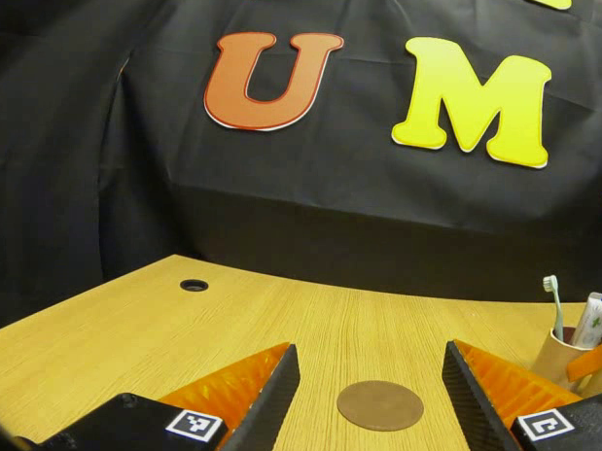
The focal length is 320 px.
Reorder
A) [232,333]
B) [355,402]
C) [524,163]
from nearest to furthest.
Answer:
[355,402]
[232,333]
[524,163]

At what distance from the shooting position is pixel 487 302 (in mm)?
584

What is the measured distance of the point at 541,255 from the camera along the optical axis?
55.0cm

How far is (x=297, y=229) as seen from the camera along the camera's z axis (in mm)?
636

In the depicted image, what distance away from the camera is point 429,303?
58.0cm

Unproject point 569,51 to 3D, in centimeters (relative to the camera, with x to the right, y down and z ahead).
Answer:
(65.7, -54.5, 46.1)

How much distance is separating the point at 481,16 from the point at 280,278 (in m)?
0.869

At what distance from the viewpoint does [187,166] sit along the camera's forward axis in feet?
2.158

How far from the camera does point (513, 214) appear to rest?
547 millimetres

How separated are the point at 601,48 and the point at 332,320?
107.1 cm

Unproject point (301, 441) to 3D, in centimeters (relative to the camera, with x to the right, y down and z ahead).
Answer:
(-1.5, 21.7, 21.7)

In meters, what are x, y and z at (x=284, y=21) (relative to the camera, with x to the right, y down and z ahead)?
(-0.078, -0.558, 0.614)

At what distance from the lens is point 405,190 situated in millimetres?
590

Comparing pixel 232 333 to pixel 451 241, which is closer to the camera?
pixel 232 333

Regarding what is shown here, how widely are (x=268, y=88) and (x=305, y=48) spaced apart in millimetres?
139

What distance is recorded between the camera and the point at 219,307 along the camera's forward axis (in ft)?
1.602

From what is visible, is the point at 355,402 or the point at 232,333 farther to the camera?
the point at 232,333

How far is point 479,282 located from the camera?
0.590 metres

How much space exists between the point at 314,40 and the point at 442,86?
1.035 ft

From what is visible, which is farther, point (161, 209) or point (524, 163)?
point (161, 209)

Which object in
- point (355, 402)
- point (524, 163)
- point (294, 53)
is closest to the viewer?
point (355, 402)

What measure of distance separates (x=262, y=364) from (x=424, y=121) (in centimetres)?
60.4

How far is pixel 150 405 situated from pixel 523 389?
12.8 centimetres
